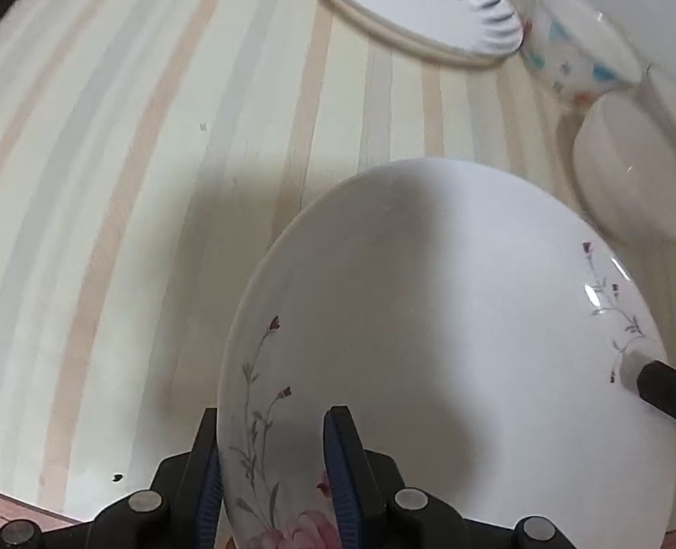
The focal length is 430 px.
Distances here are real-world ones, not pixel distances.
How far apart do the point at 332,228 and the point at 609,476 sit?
163 millimetres

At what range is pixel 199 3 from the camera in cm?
24.8

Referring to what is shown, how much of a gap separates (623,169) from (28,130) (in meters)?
0.357

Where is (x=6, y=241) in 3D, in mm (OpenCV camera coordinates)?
(-162, -20, 166)

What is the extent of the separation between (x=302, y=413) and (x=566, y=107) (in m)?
0.338

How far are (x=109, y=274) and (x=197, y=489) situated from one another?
13.5 cm

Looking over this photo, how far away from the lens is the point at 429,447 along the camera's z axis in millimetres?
151

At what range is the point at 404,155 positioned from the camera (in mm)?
240

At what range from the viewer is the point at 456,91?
0.274m

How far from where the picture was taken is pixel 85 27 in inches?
8.67

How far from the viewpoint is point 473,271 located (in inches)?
6.65

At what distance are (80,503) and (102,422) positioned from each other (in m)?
0.039

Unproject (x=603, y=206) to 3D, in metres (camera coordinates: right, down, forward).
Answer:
(0.186, -0.050, 0.257)

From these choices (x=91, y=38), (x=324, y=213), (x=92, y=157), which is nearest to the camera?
(x=324, y=213)

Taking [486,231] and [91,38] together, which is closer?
[486,231]

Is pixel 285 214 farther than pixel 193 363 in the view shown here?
Yes

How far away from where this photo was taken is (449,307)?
0.537 feet

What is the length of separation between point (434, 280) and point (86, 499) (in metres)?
0.171

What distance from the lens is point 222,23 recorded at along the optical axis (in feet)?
0.802

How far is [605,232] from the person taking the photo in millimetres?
273

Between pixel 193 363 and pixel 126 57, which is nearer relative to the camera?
pixel 193 363

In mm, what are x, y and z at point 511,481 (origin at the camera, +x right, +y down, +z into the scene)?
(75, 83, 154)

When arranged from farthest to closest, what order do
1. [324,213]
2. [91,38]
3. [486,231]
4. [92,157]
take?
1. [91,38]
2. [92,157]
3. [486,231]
4. [324,213]
